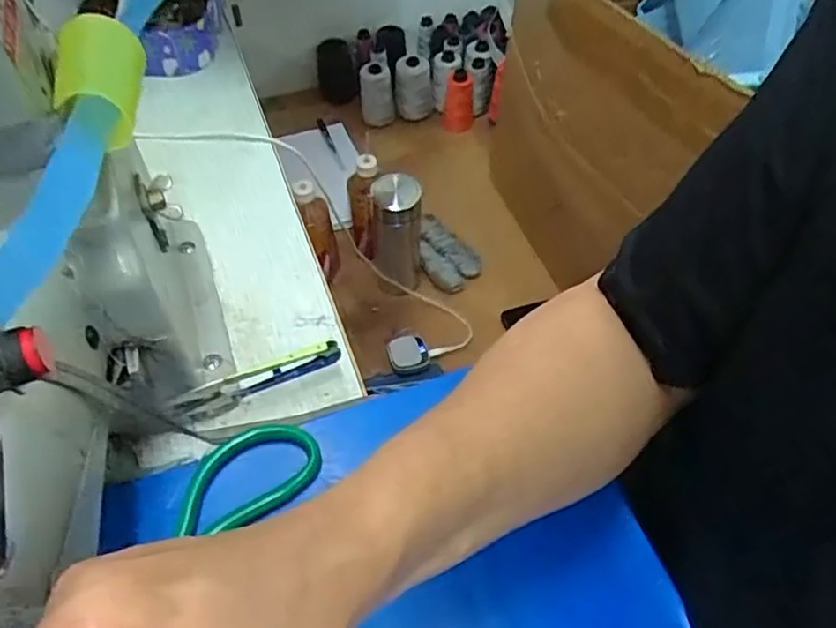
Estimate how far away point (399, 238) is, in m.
0.90
